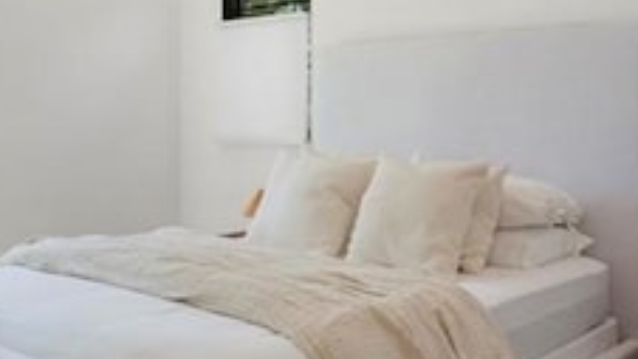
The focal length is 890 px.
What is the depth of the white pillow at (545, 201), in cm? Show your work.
Opposite edges: (499, 211), (583, 212)
Actual size ≈ 31.0 cm
Size in pixels = √((583 - 499)² + (212 - 211)²) = 84 px
Distance = focal length · actual size / size in pixels = 890 · 31.0 / 84 = 328.5 cm
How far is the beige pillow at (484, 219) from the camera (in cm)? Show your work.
Opposite edges: (498, 165), (470, 273)
Actual size ≈ 39.4 cm
Size in pixels = √((498 - 470)² + (273 - 165)²) = 112 px
Distance = focal length · actual size / size in pixels = 890 · 39.4 / 112 = 313.1 cm
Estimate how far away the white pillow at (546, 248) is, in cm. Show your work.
Opposite edges: (490, 249), (592, 244)
Actual size ≈ 37.0 cm
Size in pixels = √((592 - 490)² + (249 - 244)²) = 102 px
Distance = focal length · actual size / size in pixels = 890 · 37.0 / 102 = 322.8 cm
